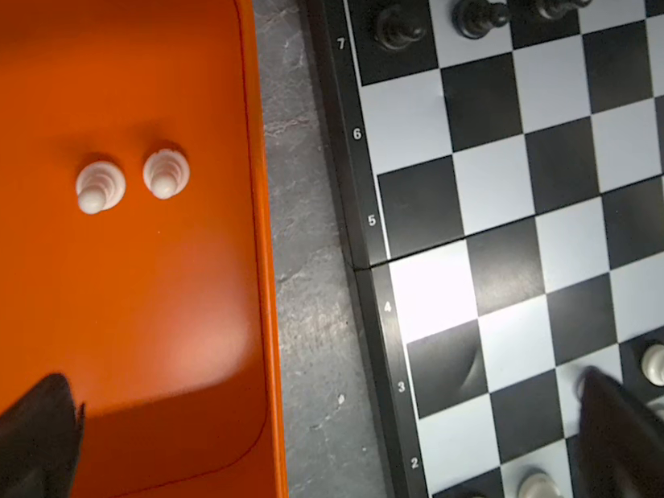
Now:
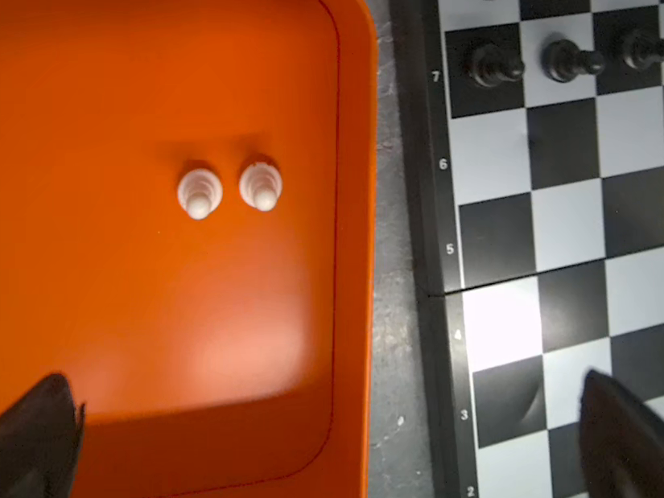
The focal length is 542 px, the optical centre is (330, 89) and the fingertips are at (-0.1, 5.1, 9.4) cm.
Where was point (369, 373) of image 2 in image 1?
[289, 356]
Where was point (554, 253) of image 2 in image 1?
[481, 215]
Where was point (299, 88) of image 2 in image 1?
[199, 68]
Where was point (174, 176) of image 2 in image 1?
[72, 172]
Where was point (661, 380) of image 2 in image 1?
[602, 332]
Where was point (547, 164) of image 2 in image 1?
[467, 124]
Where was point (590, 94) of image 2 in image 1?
[506, 49]
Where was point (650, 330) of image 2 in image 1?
[587, 283]
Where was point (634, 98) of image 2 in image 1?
[552, 49]
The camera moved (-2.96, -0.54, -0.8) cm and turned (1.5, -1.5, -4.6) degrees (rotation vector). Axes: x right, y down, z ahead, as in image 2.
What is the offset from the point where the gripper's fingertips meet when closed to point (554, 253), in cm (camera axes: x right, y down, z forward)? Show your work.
Match in image 1: (481, 215)
Lens distortion: small
With the camera's turn undone = (481, 215) rotated by (-1.5, 1.5, 4.6) degrees = (486, 244)
Parallax in x = 486 - 554 = -68 px
Pixels from centre = 486 - 330 = 156 px
Depth = (focal length · move right - pixels from centre · move ahead) / parallax = (542 · (-2.96) - 156 · (-0.8)) / (-68) = (-1604.32 - (-124.8)) / (-68) = -1479.52 / (-68) = 21.8 cm
Right of the camera ≈ 9.0 cm
Down from the camera ≈ 6.2 cm
From the fingertips = (right, down, depth) - fingertips = (9.0, 6.2, 21.8) - (-0.1, 5.1, 9.4) = (9.1, 1.1, 12.4) cm
Between the fingers? no
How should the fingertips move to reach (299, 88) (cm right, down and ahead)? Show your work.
Match in image 1: (199, 68)
Lens distortion: small
With the camera's turn undone = (199, 68) rotated by (-1.5, 1.5, 4.6) degrees = (216, 72)
Parallax in x = 216 - 299 = -83 px
Pixels from centre = 216 - 330 = -114 px
Depth = (focal length · move right - pixels from centre · move ahead) / parallax = (542 · (-2.96) - (-114) · (-0.8)) / (-83) = (-1604.32 - 91.2) / (-83) = -1695.52 / (-83) = 20.4 cm
Right of the camera = (x - centre x) · depth / focal length = (299 - 330) · 20.4 / 542 = -1.2 cm
Down from the camera = (y - centre y) · depth / focal length = (88 - 89) · 20.4 / 542 = 0.0 cm
From the fingertips = (right, down, depth) - fingertips = (-1.2, 0.0, 20.4) - (-0.1, 5.1, 9.4) = (-1.1, -5.1, 11.0) cm
Between the fingers? no
